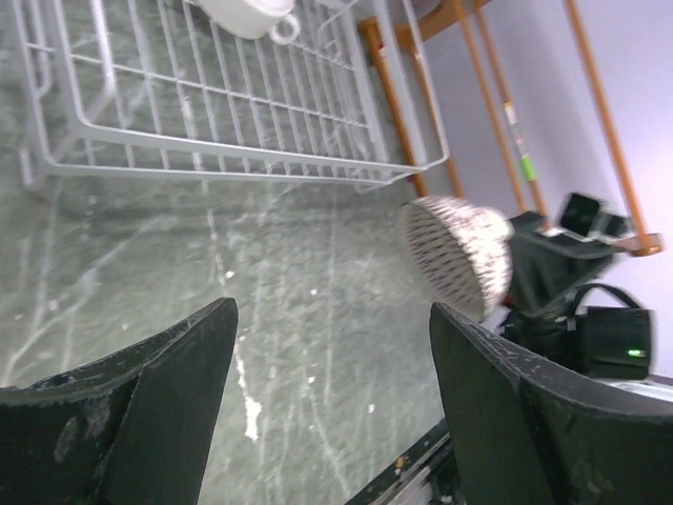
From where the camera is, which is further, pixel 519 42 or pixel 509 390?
pixel 519 42

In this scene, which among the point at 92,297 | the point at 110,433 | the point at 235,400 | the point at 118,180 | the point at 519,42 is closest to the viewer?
the point at 110,433

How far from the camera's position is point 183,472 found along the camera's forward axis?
0.342ft

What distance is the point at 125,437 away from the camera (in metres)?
0.08

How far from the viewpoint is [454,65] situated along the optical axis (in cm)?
80.9

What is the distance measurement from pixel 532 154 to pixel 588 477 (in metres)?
0.83

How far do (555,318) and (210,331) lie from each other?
0.39 m

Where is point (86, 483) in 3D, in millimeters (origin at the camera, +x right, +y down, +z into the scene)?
(-40, 36, 65)

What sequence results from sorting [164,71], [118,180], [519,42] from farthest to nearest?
1. [519,42]
2. [164,71]
3. [118,180]

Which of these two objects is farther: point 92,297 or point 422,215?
point 422,215

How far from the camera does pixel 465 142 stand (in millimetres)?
821

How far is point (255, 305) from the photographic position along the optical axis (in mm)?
399

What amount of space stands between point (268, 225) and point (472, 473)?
360mm

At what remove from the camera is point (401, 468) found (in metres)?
0.52

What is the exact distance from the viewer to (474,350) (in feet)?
0.34

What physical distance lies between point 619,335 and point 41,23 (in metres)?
0.56

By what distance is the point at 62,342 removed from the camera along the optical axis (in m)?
0.27

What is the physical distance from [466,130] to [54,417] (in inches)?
33.85

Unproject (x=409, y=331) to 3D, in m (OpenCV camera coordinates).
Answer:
(0.108, 0.112, 0.599)

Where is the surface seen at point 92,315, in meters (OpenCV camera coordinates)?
(-0.172, 0.042, 0.288)

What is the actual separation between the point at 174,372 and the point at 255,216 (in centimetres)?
33.9

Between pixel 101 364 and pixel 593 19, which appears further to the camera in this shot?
pixel 593 19

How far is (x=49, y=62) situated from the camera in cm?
30.5
